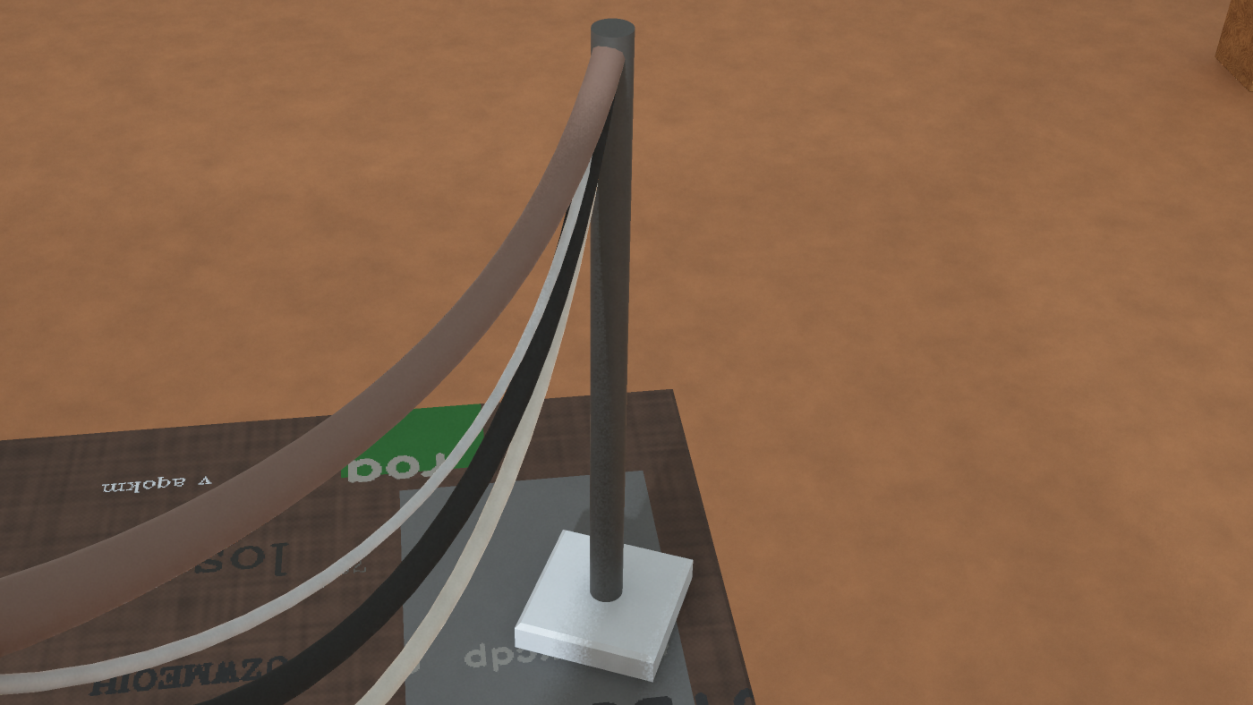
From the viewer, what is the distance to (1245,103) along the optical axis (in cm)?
229.5

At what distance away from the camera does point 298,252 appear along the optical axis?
1922 millimetres

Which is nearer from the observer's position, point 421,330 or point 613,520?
point 613,520

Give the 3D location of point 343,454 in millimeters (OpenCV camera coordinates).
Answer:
(-58, 21, 301)

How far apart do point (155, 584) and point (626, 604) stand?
14.57 inches

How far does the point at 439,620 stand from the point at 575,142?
143mm

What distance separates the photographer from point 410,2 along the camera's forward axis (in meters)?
2.537

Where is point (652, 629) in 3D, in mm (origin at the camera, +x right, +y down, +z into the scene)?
(10, 110, 585)

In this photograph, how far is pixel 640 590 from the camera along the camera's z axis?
60.2 centimetres

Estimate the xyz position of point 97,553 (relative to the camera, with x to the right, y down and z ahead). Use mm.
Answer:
(-82, 31, 227)

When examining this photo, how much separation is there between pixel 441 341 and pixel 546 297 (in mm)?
84

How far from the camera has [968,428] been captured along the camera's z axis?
166.4 cm

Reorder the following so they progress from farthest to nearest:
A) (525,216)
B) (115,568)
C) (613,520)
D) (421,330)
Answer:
(421,330) → (613,520) → (525,216) → (115,568)

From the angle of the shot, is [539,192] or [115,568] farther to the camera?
[539,192]

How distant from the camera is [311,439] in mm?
296

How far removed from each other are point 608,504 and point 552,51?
1918 mm

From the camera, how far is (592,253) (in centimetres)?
49.6

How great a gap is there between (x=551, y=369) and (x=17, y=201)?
177.1 centimetres

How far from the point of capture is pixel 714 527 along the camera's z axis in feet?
5.027

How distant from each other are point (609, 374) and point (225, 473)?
23.8 cm

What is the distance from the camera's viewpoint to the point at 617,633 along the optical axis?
58.3 cm

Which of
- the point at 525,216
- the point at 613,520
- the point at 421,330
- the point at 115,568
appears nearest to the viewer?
the point at 115,568
